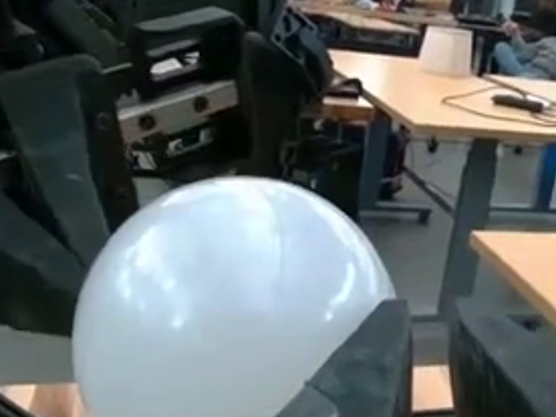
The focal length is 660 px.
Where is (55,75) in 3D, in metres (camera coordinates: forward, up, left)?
(0.173, 0.034, 0.055)

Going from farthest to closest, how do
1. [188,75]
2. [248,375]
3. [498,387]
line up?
[188,75] > [248,375] > [498,387]

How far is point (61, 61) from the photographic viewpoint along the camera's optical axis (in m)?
0.176

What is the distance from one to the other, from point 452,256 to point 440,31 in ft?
3.621

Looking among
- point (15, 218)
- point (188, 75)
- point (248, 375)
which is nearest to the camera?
point (248, 375)

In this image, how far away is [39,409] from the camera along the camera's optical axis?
0.710m

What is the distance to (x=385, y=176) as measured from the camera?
3388 millimetres

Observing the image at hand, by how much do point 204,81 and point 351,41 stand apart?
3358 millimetres

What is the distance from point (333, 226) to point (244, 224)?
0.053ft

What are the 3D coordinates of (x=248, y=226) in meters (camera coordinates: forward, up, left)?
(0.105, -0.003, 0.004)

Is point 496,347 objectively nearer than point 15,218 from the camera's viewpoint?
Yes

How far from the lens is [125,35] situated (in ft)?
0.693

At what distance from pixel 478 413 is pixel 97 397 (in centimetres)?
5.7

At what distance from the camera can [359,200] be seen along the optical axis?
3.120 meters

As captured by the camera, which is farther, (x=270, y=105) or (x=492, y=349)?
(x=270, y=105)

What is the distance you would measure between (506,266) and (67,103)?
0.932m

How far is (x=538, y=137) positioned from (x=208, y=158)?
5.975ft

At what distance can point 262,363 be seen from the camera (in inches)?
3.78

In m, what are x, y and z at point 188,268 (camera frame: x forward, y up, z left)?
(0.101, -0.009, 0.013)

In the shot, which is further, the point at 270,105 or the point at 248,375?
the point at 270,105

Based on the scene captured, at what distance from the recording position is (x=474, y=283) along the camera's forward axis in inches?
87.28

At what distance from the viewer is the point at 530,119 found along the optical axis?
2.034 metres

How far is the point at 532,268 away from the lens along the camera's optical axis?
0.991 m
